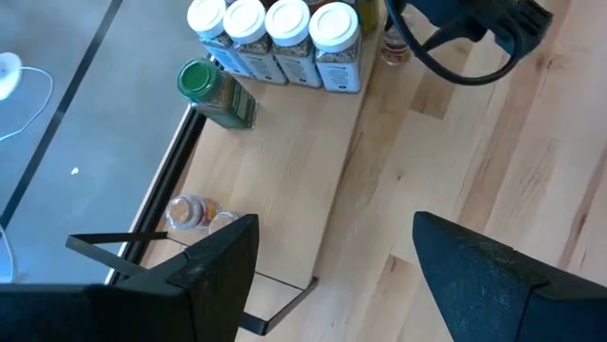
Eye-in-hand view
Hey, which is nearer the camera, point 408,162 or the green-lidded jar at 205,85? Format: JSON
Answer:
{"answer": "green-lidded jar at 205,85"}
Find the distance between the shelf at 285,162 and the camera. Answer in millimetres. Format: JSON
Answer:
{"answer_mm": 377}
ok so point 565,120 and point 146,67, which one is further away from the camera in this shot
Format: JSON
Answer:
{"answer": "point 146,67"}
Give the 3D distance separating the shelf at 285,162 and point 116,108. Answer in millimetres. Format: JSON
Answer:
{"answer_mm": 1523}
